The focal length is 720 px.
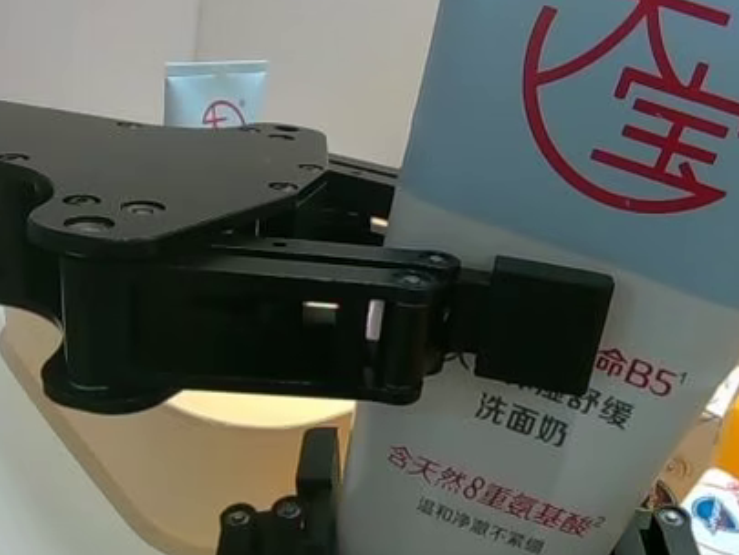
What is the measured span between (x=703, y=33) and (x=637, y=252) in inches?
1.07

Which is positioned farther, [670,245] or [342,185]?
[342,185]

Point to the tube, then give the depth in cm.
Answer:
[639,221], 9.0 cm

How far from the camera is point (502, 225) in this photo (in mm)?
97

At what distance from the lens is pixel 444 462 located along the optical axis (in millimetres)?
116

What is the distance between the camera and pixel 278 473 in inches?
11.20

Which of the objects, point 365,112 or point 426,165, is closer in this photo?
point 426,165

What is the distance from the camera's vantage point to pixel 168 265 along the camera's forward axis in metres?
0.089

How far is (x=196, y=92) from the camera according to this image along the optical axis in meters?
0.359

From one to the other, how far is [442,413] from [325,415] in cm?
18.1

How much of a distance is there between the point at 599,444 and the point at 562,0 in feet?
0.209

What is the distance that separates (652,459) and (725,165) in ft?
0.163

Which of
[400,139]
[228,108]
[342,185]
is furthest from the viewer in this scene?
[400,139]

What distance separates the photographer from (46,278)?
0.116 meters

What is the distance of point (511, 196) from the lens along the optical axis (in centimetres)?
9.5

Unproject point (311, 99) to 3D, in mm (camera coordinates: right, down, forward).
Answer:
(-57, -175, 722)

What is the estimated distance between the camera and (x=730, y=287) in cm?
9.3

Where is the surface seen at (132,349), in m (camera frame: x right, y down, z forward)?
(-0.030, 0.009, 0.092)
